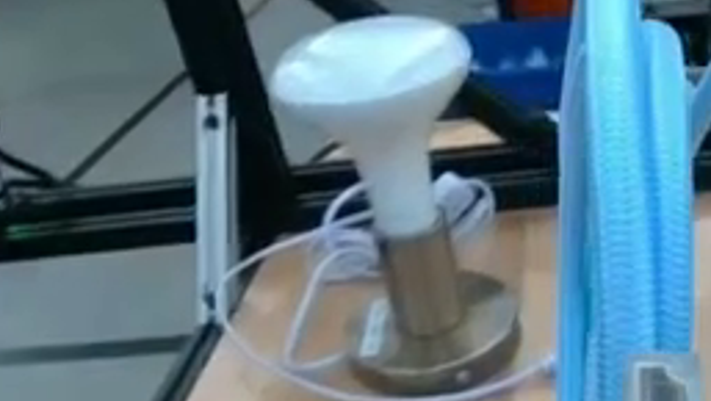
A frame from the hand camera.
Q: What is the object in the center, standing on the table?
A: A small lamp with a bare bulb
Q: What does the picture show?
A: A white reflector bulb in a metallic lamp base stands on a wooden surface with a white cord around it, beside a light blue ribbed object and in front of black frame bars.
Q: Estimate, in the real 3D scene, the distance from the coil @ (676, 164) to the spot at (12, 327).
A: Around 2479 millimetres.
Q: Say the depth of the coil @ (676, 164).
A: Around 104 millimetres.
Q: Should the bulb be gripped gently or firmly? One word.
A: Gently
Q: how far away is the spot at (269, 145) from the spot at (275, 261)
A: Around 80 millimetres.
